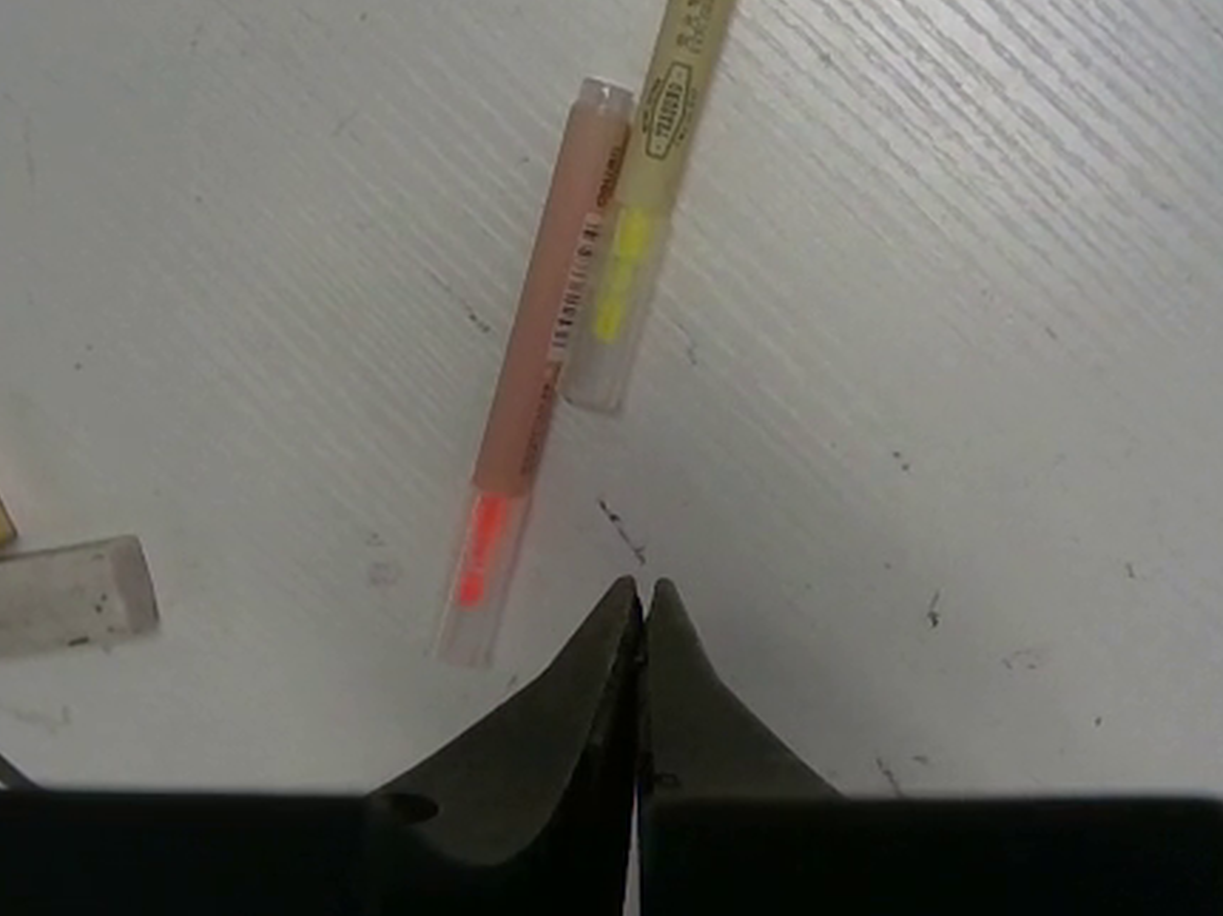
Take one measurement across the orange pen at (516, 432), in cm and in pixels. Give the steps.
Real size ~ 12.3 cm
Endpoints: (456, 662), (608, 85)
Size in the image = sqrt((608 - 456)**2 + (662 - 85)**2) = 597 px
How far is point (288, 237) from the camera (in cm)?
22.4
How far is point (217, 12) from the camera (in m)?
0.215
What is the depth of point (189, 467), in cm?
23.7
